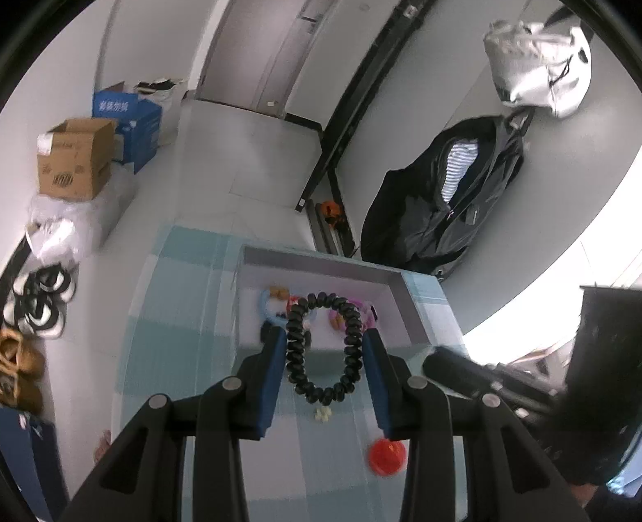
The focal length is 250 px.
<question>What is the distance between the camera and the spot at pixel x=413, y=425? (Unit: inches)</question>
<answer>2.4 in</answer>
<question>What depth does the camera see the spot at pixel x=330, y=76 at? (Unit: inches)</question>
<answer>70.1 in</answer>
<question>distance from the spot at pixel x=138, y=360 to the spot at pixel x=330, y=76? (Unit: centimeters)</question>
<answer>236.2 cm</answer>
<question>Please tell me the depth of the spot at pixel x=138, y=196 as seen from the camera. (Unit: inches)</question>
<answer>31.3 in</answer>
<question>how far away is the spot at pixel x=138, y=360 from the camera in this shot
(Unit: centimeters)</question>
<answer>15.5 cm</answer>
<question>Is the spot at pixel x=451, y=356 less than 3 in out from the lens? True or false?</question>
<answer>false</answer>
